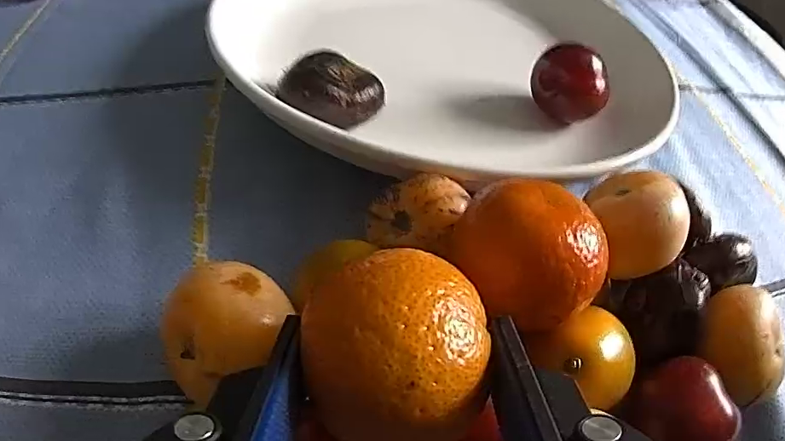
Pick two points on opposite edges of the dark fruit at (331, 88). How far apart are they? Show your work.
Real size: about 4.3 cm
Opposite edges: (289, 67), (378, 111)
Apparent size = sqrt((378 - 289)^2 + (111 - 67)^2) = 99 px
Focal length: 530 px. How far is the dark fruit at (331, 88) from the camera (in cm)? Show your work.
Distance = focal length * real size / apparent size = 530 * 4.3 / 99 = 23.0 cm
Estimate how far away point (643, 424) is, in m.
0.14
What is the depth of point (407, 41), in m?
0.30
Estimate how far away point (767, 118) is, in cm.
32.3
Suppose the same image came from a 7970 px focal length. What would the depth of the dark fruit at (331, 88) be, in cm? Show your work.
Distance = focal length * real size / apparent size = 7970 * 4.3 / 99 = 346.2 cm
